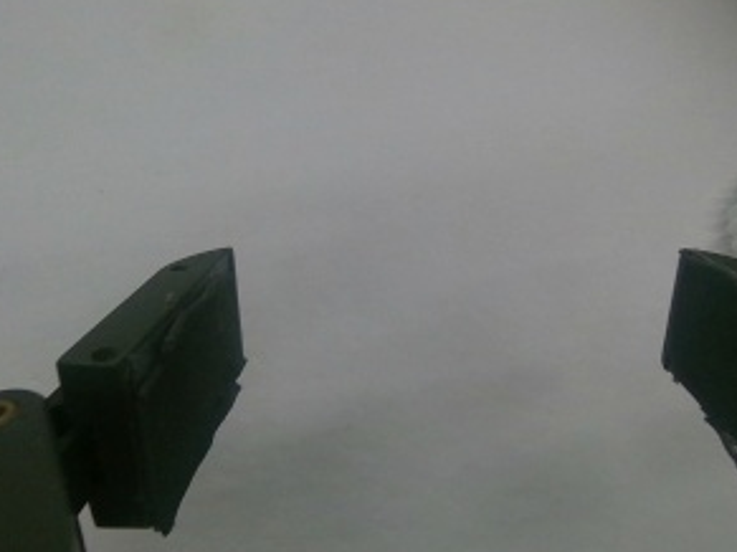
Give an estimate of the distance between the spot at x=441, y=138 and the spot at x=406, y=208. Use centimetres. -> about 3.5 centimetres
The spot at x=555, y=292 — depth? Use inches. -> about 6.0 inches
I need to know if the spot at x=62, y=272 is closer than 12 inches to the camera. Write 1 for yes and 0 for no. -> 1
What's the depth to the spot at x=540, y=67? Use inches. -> about 8.2 inches
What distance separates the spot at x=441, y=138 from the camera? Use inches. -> about 7.3 inches
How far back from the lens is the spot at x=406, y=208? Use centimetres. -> about 16.9 centimetres
